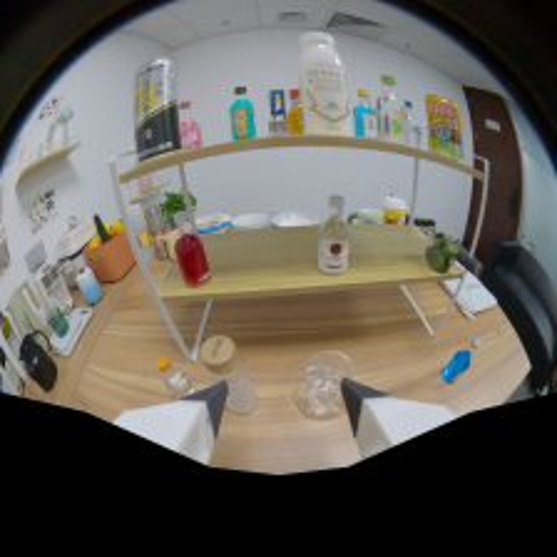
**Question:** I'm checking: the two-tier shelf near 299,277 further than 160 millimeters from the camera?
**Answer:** yes

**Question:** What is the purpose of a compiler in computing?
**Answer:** Translating source code into another form, typically machine code.

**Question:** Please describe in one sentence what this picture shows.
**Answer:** A fisheye view shows two gripper fingers above a wooden table, on which stands a shelving unit holding assorted bottles, with further objects around it.

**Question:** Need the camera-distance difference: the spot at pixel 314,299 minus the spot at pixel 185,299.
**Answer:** 215 millimeters

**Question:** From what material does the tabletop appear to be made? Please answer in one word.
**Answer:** Wood

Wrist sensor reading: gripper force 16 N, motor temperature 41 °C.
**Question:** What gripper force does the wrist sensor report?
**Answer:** The reported gripper force is 16 N.

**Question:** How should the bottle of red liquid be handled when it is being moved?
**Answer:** Grip it firmly and keep it upright.

